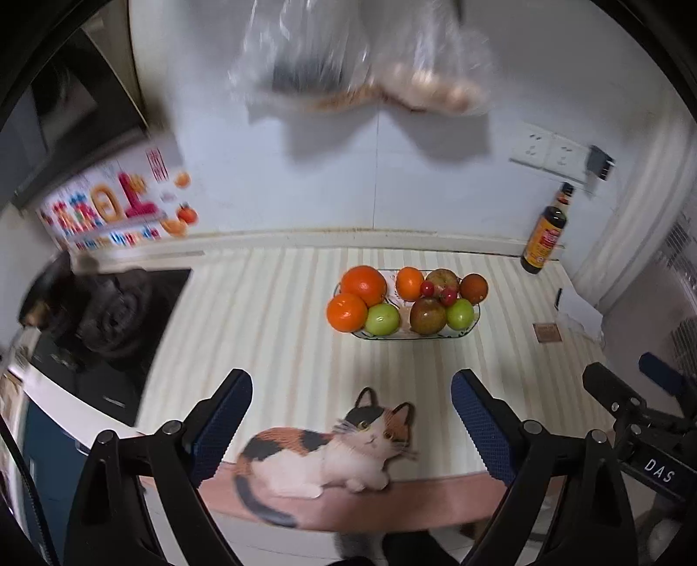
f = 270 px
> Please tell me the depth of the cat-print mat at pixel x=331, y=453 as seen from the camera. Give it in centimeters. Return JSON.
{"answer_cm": 34.0}
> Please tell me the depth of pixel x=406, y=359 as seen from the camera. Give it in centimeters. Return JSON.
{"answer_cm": 43.4}
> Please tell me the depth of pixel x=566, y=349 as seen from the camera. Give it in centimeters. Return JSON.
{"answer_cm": 42.3}
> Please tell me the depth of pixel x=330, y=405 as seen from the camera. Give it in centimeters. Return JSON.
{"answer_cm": 38.7}
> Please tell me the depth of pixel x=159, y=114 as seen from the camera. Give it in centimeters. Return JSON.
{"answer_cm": 32.6}
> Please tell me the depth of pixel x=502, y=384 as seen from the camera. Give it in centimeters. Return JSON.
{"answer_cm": 39.4}
